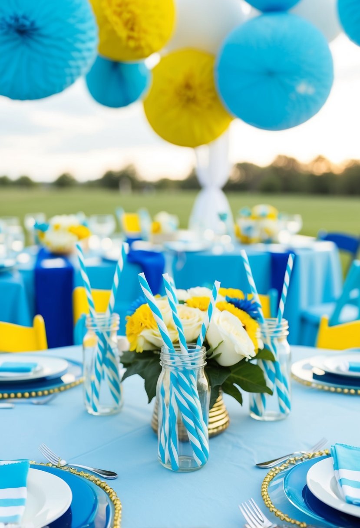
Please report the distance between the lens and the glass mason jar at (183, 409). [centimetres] 83 centimetres, roughly.
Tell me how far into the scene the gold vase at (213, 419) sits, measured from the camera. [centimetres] Roughly 92 centimetres from the viewpoint.
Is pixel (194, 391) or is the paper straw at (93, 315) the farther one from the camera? The paper straw at (93, 315) is more distant.
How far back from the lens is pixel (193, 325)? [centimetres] Close to 88 centimetres.
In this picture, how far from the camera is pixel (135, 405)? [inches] Estimated at 40 inches.
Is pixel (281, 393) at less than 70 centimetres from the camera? no
